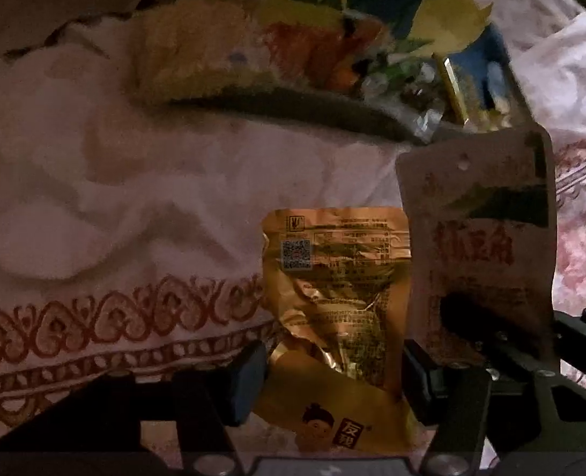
Q1. Depth of the point at x=23, y=283 from the viewer?
1) 16.6 cm
2) 24.5 cm
A1. 1

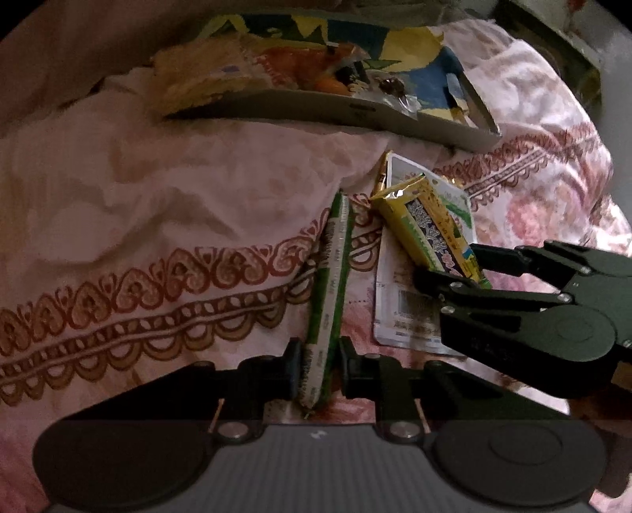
Q2. Depth of the point at x=441, y=269 from the viewer?
1) 19.2 cm
2) 11.1 cm
A2. 1

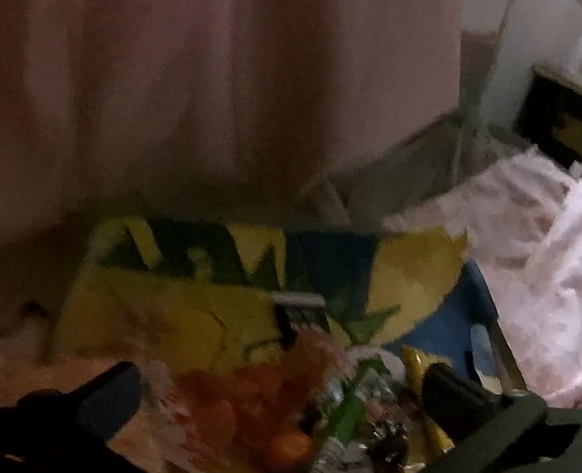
Q3. Depth of the point at x=194, y=337 from the viewer?
1) 8.7 cm
2) 32.9 cm
3) 17.0 cm
A3. 2

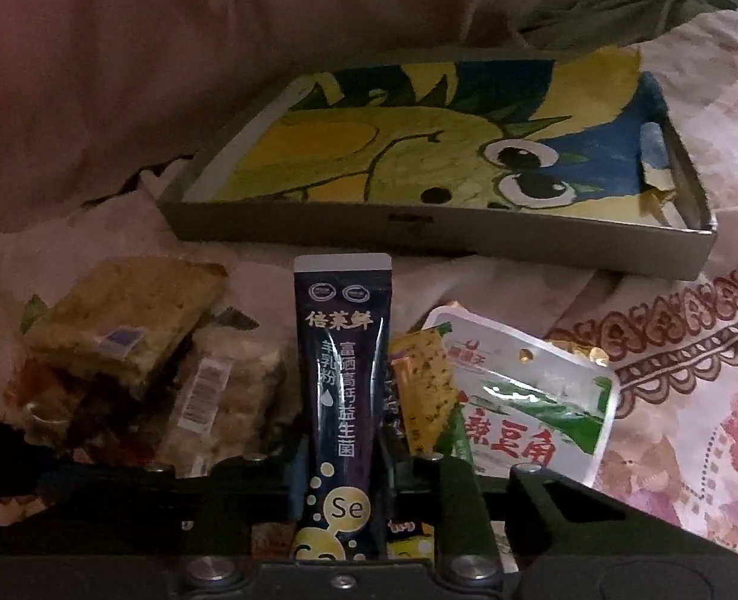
Q4. Depth of the point at x=429, y=221 from the viewer?
1) 12.9 cm
2) 7.2 cm
3) 23.2 cm
4) 4.0 cm
A4. 3

